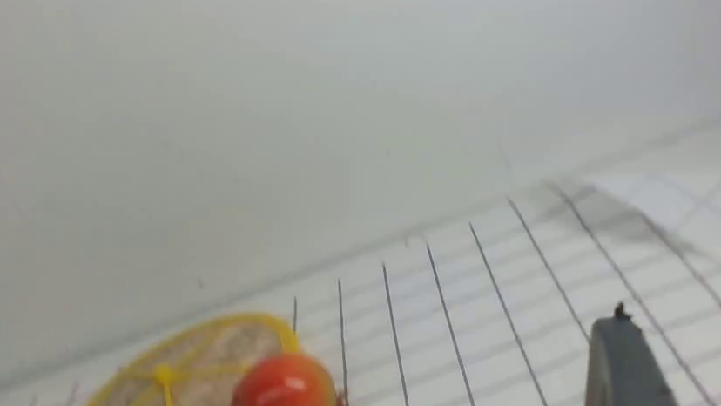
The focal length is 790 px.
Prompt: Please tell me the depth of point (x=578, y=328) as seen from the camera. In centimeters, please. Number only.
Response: 56.5

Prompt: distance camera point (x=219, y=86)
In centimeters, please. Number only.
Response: 73.1

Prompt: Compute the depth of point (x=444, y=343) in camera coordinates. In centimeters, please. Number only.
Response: 61.9

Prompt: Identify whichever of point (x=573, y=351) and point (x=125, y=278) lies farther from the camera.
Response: point (x=125, y=278)

